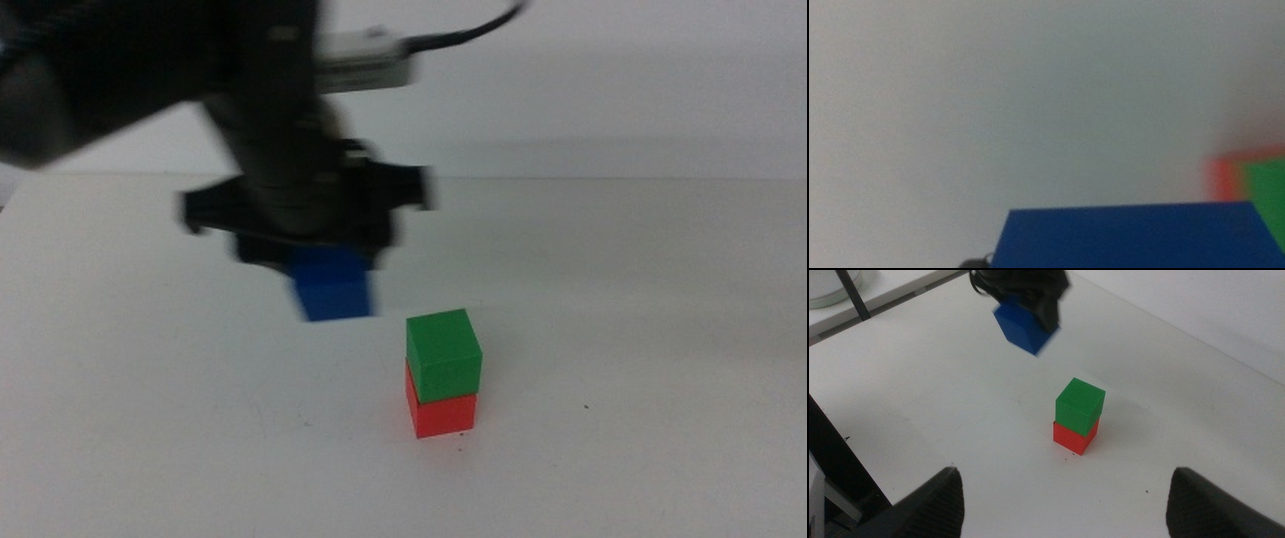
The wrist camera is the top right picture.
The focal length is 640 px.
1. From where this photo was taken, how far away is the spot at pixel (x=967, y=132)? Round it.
about 31 centimetres
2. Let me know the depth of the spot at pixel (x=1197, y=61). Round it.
about 30 centimetres
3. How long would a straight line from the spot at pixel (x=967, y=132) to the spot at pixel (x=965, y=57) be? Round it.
about 4 centimetres
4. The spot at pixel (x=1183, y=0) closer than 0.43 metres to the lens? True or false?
true
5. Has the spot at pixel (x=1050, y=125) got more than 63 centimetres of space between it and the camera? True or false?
false
